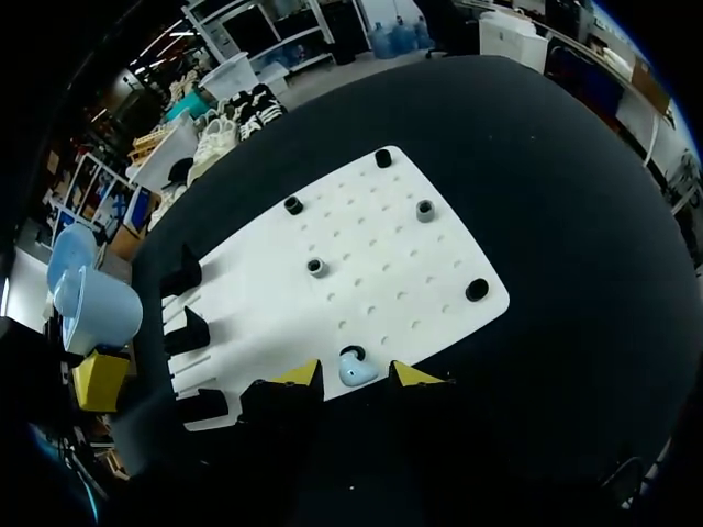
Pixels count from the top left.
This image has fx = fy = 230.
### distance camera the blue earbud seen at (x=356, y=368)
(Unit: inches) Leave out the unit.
3.9

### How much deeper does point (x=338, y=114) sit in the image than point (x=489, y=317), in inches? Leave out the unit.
4.3

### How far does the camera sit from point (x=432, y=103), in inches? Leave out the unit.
7.8

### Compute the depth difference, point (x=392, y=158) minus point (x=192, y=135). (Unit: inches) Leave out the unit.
-22.1

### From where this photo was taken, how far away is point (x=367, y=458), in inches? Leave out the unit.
4.6

